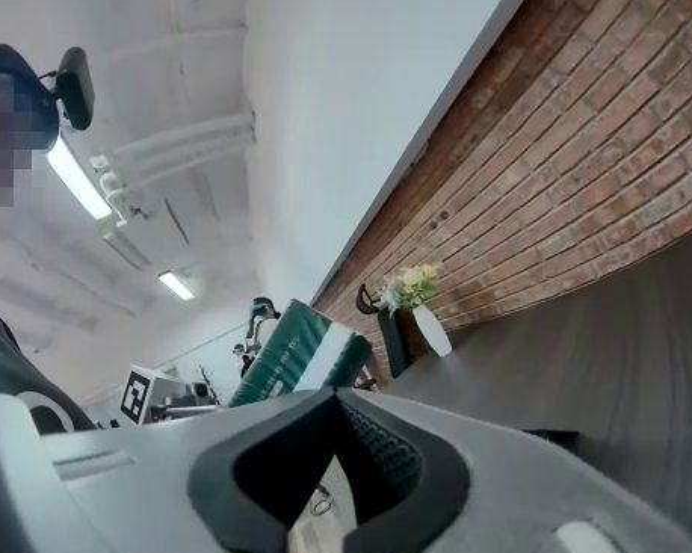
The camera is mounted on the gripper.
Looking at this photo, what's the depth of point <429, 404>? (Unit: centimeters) approximately 53.1 centimeters
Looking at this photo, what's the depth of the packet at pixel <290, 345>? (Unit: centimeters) approximately 17.6 centimeters
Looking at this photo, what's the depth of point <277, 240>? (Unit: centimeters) approximately 238.7 centimeters
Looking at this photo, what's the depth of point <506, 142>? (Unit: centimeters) approximately 52.1 centimeters
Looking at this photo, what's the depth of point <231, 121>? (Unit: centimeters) approximately 143.6 centimeters
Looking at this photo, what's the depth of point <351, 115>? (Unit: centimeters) approximately 79.7 centimeters
